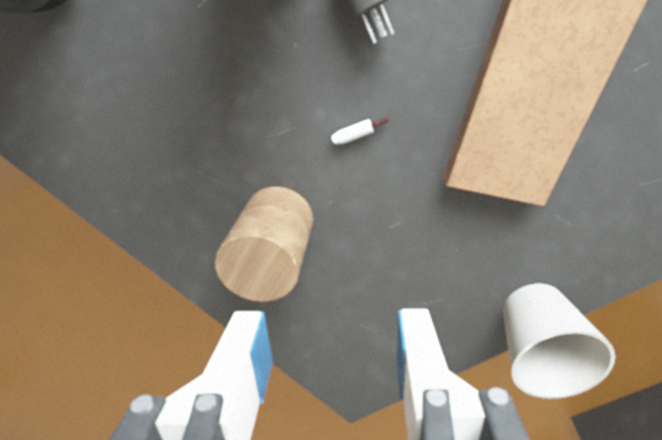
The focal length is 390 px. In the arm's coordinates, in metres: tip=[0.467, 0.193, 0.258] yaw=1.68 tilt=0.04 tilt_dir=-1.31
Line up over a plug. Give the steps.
Plug: pixel (356, 131)
Where the gripper would land: (358, 137)
Gap right in the image ≈ -0.001 m
Gap up in the image ≈ 0.007 m
Image right, in the arm's axes = (cos(yaw), sin(yaw)) = (cos(1.68), sin(1.68)) = (-0.109, 0.994)
Image up, in the arm's axes = (-sin(yaw), cos(yaw)) = (-0.994, -0.109)
Move = gap right * image right + gap up * image up = -0.001 * (-0.109, 0.994) + 0.007 * (-0.994, -0.109) = (-0.007, -0.002) m
Target = tip + move = (0.467, 0.193) + (-0.007, -0.002) = (0.460, 0.191) m
Distance to move = sqrt((-0.007)^2 + (-0.002)^2) = 0.007 m
Lined up to begin with (within 0.02 m)? 0.007 < 0.02, so yes
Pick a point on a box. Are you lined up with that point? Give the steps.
Box: pixel (550, 59)
Where the gripper would land: (358, 137)
Gap right in the image ≈ 0.129 m
Gap up in the image ≈ 0.061 m
Image right, in the arm's axes = (cos(yaw), sin(yaw)) = (cos(1.68), sin(1.68)) = (-0.109, 0.994)
Image up, in the arm's axes = (-sin(yaw), cos(yaw)) = (-0.994, -0.109)
Move = gap right * image right + gap up * image up = 0.129 * (-0.109, 0.994) + 0.061 * (-0.994, -0.109) = (-0.075, 0.122) m
Target = tip + move = (0.467, 0.193) + (-0.075, 0.122) = (0.392, 0.315) m
Distance to move = sqrt((-0.075)^2 + 0.122^2) = 0.143 m
Lined up (within 0.02 m)? 0.143 >= 0.02, so no
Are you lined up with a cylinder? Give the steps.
Cylinder: pixel (266, 246)
Where the gripper would land: (358, 137)
Gap right in the image ≈ -0.061 m
Gap up in the image ≈ -0.053 m
Image right, in the arm's axes = (cos(yaw), sin(yaw)) = (cos(1.68), sin(1.68)) = (-0.109, 0.994)
Image up, in the arm's axes = (-sin(yaw), cos(yaw)) = (-0.994, -0.109)
Move = gap right * image right + gap up * image up = -0.061 * (-0.109, 0.994) + (-0.053) * (-0.994, -0.109) = (0.059, -0.055) m
Target = tip + move = (0.467, 0.193) + (0.059, -0.055) = (0.526, 0.138) m
Distance to move = sqrt(0.059^2 + (-0.055)^2) = 0.081 m
Lined up (within 0.02 m)? 0.081 >= 0.02, so no
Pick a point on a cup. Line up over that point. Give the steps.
Cup: pixel (553, 356)
Where the gripper would land: (358, 137)
Gap right in the image ≈ 0.192 m
Gap up in the image ≈ -0.206 m
Image right, in the arm's axes = (cos(yaw), sin(yaw)) = (cos(1.68), sin(1.68)) = (-0.109, 0.994)
Image up, in the arm's axes = (-sin(yaw), cos(yaw)) = (-0.994, -0.109)
Move = gap right * image right + gap up * image up = 0.192 * (-0.109, 0.994) + (-0.206) * (-0.994, -0.109) = (0.184, 0.213) m
Target = tip + move = (0.467, 0.193) + (0.184, 0.213) = (0.651, 0.406) m
Distance to move = sqrt(0.184^2 + 0.213^2) = 0.281 m
Lined up to begin with (within 0.02 m)? 0.281 >= 0.02, so no
